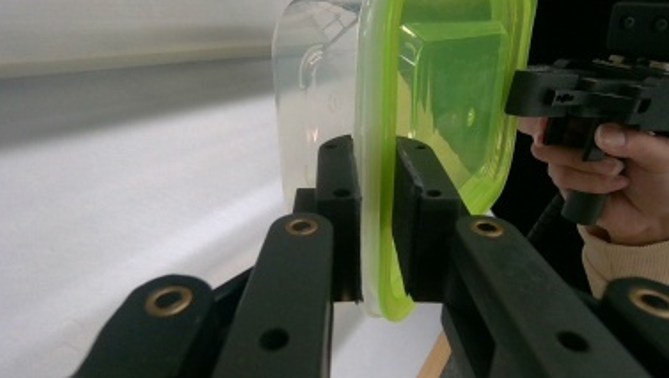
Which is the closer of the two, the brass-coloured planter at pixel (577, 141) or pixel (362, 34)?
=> I don't see any brass-coloured planter in this image.
Where in the image do you see the container, and how far from the camera (in centimeters)?
=> (440, 73), 18.1 centimetres
